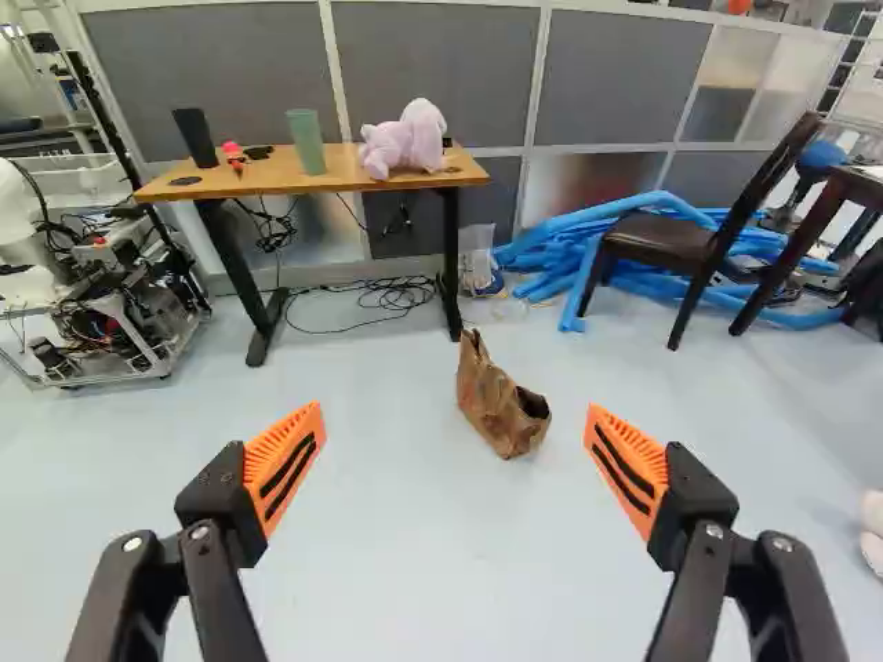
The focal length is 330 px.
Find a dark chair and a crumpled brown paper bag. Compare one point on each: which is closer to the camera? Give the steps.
Dark chair: pixel (676, 243), depth ≈ 134.8 cm
Crumpled brown paper bag: pixel (498, 402), depth ≈ 102.0 cm
Depths: 102.0 < 134.8
Closer to the camera: crumpled brown paper bag
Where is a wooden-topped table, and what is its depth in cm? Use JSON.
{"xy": [278, 177], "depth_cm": 104.2}
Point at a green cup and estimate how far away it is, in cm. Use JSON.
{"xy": [306, 142], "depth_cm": 99.8}
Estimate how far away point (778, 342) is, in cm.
157.3
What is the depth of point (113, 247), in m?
1.160
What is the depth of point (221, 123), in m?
1.422
